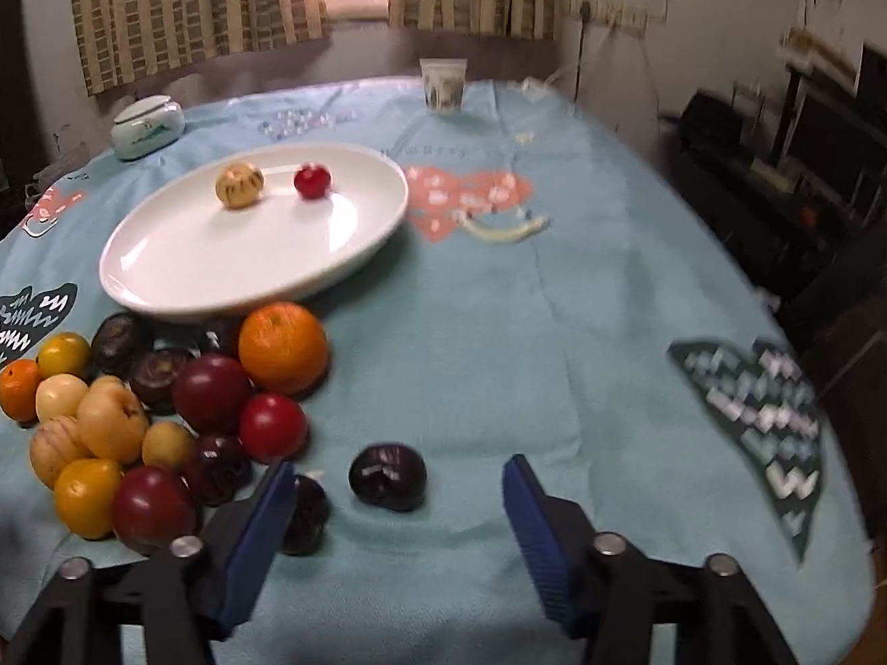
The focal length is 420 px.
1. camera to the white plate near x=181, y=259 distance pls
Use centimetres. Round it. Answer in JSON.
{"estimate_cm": 30}
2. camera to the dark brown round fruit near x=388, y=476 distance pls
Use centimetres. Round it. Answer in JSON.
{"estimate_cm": 16}
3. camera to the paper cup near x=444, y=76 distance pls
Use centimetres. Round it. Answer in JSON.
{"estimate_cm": 50}
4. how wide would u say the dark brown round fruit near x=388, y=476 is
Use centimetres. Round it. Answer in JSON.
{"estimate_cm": 3}
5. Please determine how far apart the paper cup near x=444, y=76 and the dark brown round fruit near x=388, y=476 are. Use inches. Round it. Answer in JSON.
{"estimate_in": 23}
